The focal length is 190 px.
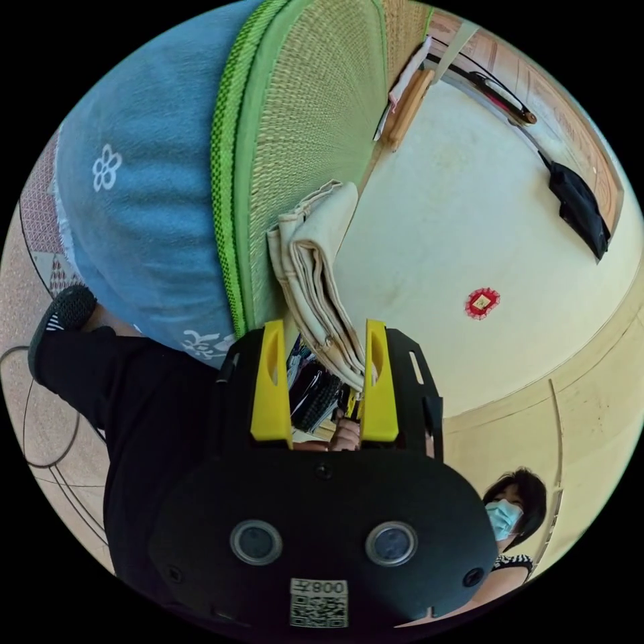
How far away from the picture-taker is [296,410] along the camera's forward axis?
1.120 metres

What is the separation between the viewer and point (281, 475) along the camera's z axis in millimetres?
46

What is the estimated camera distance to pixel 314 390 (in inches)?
48.16

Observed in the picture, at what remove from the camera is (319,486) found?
4.4cm

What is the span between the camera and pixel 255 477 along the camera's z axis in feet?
0.146

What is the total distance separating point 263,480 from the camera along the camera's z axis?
1.73 inches

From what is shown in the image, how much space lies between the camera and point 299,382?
3.947ft
